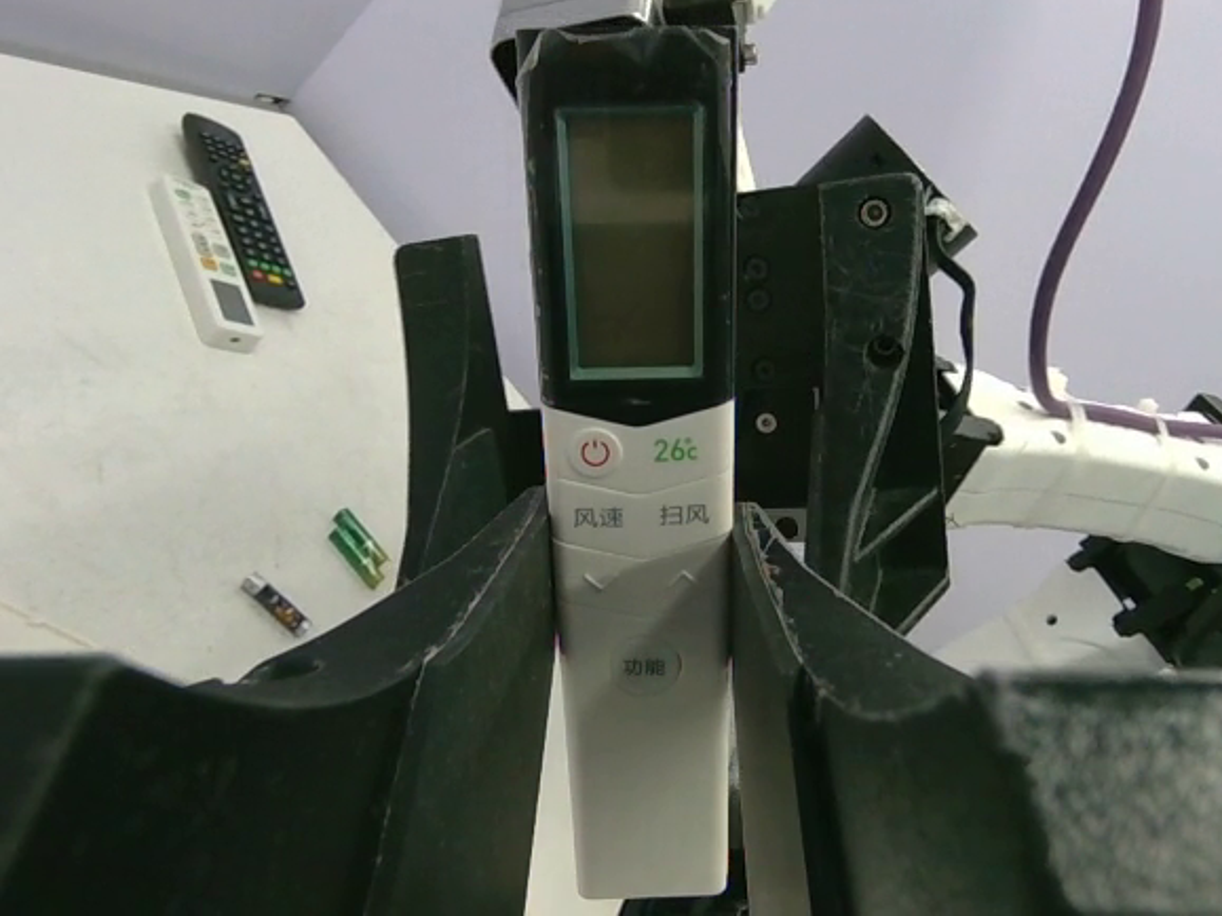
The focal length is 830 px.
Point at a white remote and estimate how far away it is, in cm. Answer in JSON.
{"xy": [214, 288], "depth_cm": 54.9}
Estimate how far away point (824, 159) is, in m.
0.279
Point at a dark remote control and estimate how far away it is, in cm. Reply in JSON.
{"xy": [218, 157], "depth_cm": 64.2}
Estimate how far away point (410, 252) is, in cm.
22.0
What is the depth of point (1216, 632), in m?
0.421
